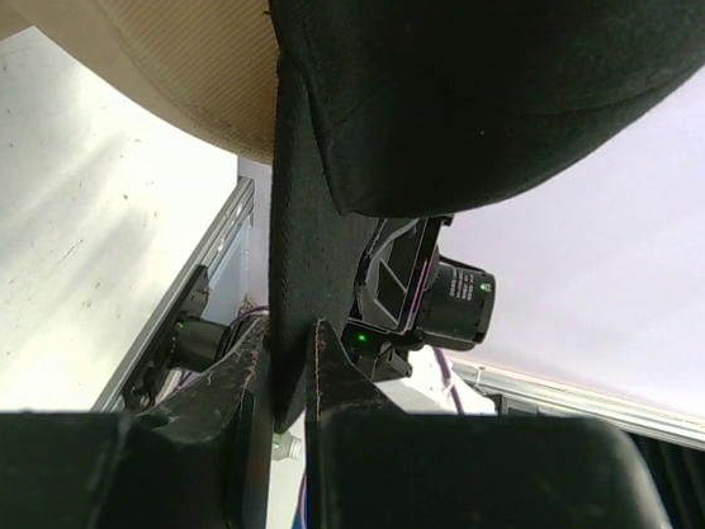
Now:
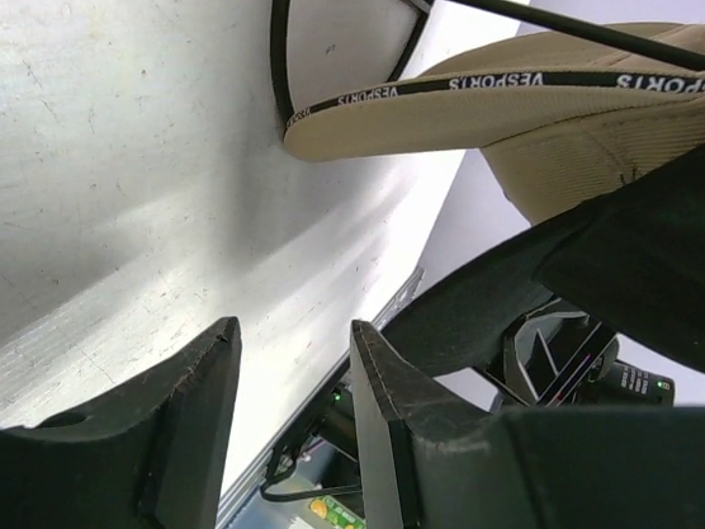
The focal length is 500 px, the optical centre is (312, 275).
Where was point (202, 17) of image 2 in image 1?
out of view
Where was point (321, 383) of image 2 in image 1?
[155, 322]
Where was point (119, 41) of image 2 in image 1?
out of view
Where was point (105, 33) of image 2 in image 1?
out of view
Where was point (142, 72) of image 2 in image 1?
out of view
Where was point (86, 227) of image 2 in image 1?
out of view
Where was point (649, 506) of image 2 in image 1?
on the gripper
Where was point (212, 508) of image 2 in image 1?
on the gripper
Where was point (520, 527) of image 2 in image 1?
on the gripper
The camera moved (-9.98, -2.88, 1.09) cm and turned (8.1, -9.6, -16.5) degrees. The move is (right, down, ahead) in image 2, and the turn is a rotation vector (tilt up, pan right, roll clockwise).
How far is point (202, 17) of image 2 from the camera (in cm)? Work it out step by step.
In image 1: out of view, so can't triangulate
Depth: about 13.0 cm
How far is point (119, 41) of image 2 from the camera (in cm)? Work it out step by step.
In image 1: out of view, so can't triangulate
Depth: about 11.2 cm
